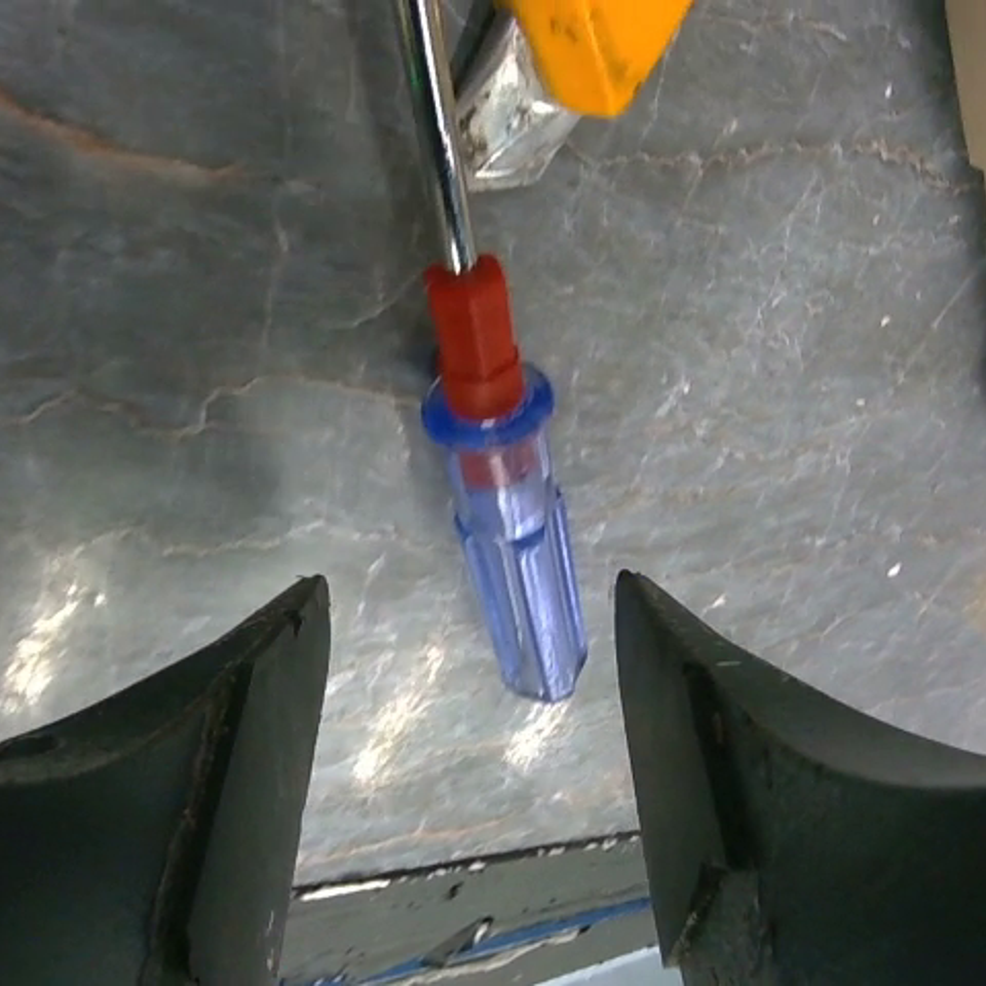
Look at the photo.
Operator: How far should the hand move laterally to line up with the orange-yellow tool handle? I need it in millimeters.
Robot: Right 18 millimetres
Operator: Advance the TCP 79 millimetres along its approach direction: would it remain short of the orange-yellow tool handle?
Robot: No
